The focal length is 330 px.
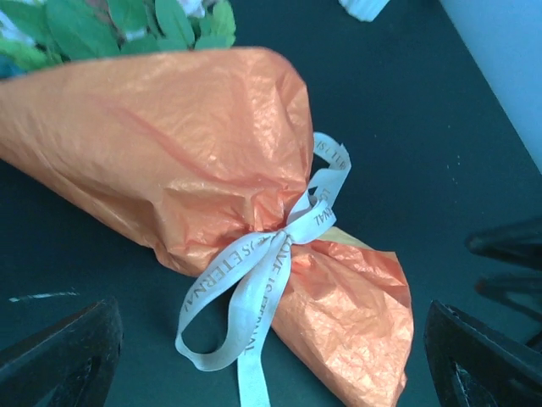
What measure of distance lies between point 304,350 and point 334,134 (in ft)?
0.879

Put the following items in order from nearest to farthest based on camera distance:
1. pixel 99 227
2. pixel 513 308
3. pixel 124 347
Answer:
pixel 513 308 → pixel 124 347 → pixel 99 227

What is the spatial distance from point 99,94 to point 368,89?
1.283 ft

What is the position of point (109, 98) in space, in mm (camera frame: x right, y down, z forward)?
(-106, -70, 214)

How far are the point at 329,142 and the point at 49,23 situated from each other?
0.918 feet

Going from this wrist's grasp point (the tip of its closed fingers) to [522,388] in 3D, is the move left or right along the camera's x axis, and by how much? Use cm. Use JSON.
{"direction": "right", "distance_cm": 4.4}

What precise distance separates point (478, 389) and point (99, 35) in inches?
10.69

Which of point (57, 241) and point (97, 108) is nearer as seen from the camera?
point (97, 108)

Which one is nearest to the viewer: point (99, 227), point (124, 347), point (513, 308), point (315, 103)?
point (513, 308)

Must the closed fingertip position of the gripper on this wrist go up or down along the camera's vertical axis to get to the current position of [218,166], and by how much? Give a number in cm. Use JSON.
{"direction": "up", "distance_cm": 6.2}

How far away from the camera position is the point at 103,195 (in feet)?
0.737

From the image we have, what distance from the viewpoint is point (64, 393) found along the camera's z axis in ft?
0.257

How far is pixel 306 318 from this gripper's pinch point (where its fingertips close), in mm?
168

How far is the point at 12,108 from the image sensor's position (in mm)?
201

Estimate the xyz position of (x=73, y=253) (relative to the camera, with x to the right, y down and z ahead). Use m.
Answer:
(-0.156, 0.037, 0.257)

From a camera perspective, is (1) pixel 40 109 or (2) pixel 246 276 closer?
(1) pixel 40 109

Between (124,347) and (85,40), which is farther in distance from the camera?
(124,347)

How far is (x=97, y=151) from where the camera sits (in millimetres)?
206

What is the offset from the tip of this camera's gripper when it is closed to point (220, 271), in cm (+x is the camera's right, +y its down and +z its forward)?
(-3.8, 1.4, 14.2)

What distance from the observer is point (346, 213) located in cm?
38.6

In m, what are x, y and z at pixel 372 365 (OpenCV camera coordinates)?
(0.080, 0.127, 0.264)

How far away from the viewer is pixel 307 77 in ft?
1.461

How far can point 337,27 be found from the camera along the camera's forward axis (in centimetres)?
51.7

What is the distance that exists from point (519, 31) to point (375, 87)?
1.347 feet

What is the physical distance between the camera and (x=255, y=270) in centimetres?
25.4

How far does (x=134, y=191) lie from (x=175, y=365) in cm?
14.3

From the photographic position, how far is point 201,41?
0.296m
